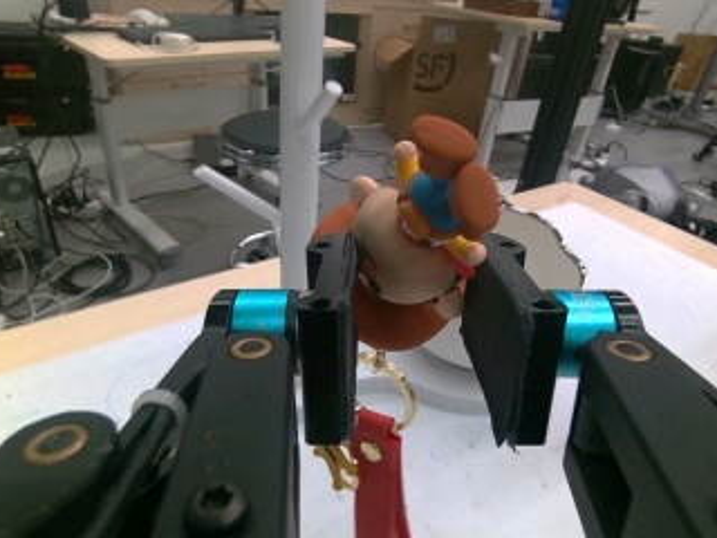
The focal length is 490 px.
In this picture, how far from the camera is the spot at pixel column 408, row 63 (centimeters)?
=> 243cm.
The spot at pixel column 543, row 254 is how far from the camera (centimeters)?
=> 37cm.
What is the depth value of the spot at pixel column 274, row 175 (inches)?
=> 80in.
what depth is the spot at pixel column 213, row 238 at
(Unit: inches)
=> 66in.
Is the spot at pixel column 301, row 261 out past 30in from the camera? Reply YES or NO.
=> NO.
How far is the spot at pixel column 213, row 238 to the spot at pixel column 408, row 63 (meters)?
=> 1.40m.
